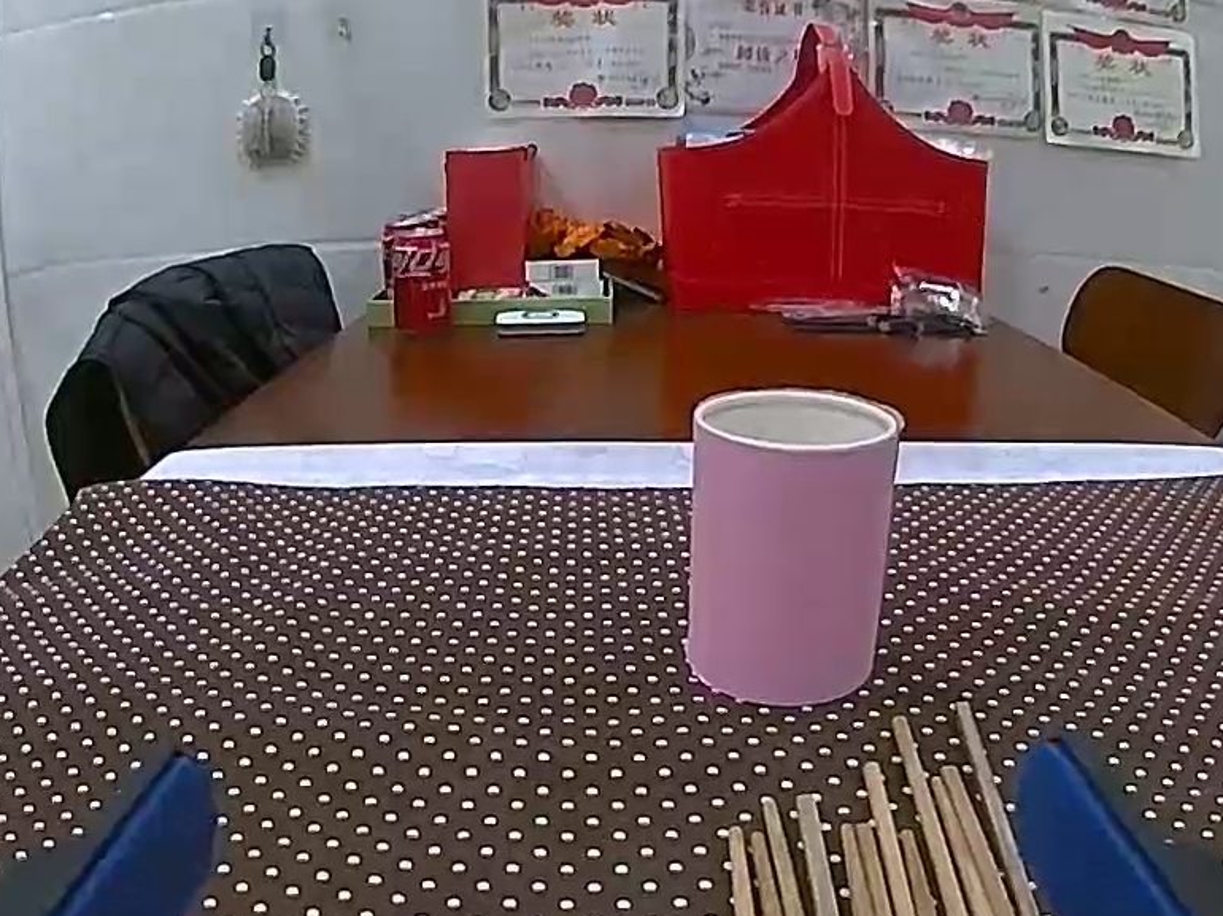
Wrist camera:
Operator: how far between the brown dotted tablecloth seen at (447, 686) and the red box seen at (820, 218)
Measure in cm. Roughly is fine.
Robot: 94 centimeters.
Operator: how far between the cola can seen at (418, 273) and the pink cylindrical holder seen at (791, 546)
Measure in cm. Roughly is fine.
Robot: 79 centimeters.
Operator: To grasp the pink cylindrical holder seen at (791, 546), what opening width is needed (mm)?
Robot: 78 millimeters.
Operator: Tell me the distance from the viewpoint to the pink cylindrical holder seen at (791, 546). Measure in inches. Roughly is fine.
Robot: 14 inches.
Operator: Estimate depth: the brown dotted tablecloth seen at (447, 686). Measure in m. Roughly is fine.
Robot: 0.40 meters.
